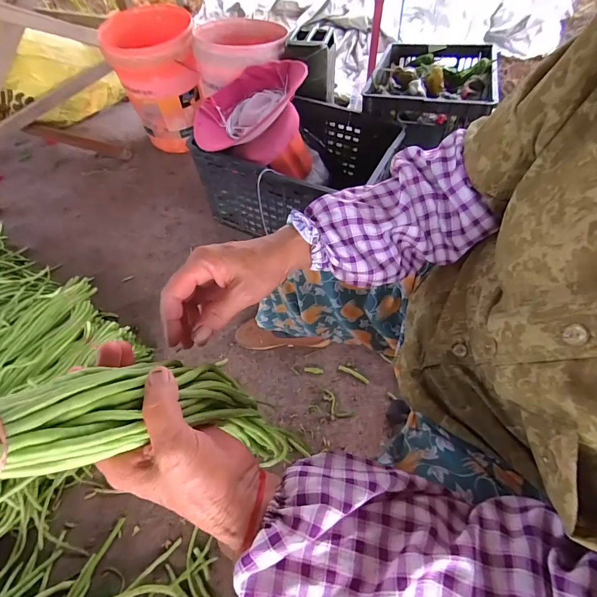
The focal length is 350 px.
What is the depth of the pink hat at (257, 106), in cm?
92.2
